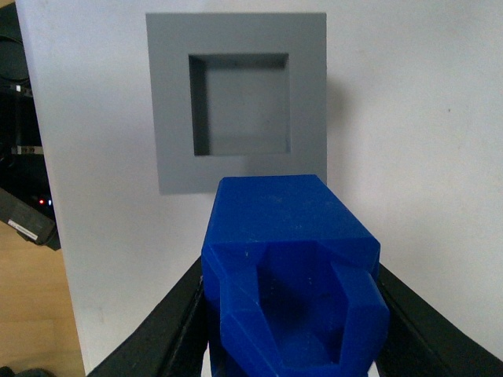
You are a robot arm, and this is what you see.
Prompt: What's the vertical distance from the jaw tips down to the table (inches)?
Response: 6.1 inches.

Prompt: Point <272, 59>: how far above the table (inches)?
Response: 3.2 inches.

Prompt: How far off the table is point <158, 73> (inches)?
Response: 3.3 inches.

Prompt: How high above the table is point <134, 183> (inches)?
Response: 0.0 inches.

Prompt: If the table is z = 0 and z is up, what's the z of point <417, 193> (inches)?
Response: 0.0 inches.

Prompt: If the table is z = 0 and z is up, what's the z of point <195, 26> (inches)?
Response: 3.4 inches.

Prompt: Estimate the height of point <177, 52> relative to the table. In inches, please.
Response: 3.4 inches.

